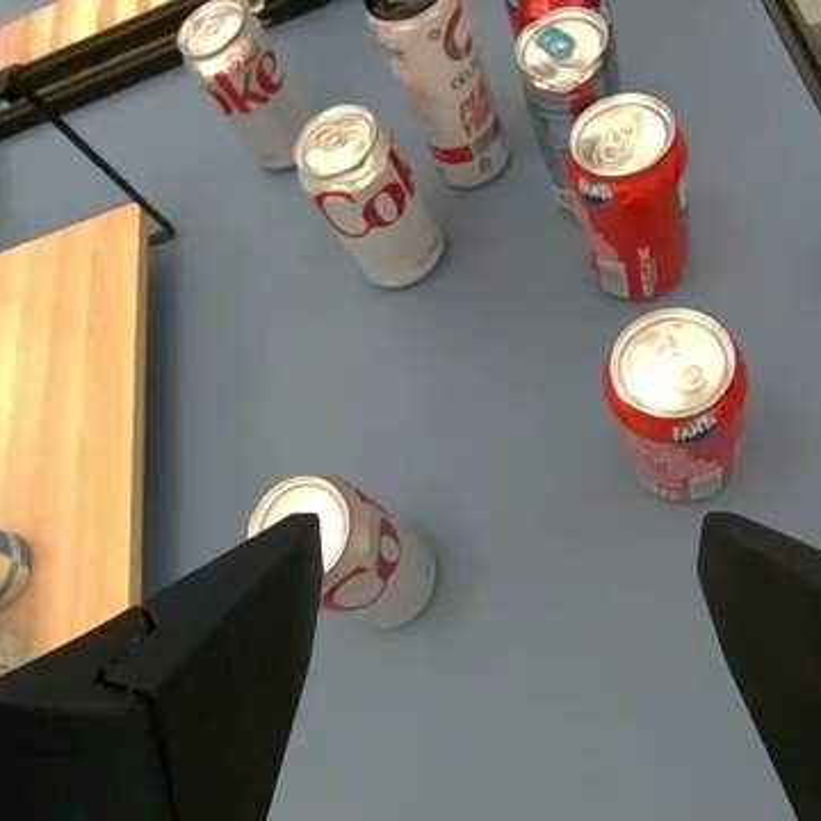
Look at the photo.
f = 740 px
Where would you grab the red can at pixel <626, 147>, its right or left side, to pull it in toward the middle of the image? left
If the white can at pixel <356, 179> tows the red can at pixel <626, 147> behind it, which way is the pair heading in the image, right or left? left
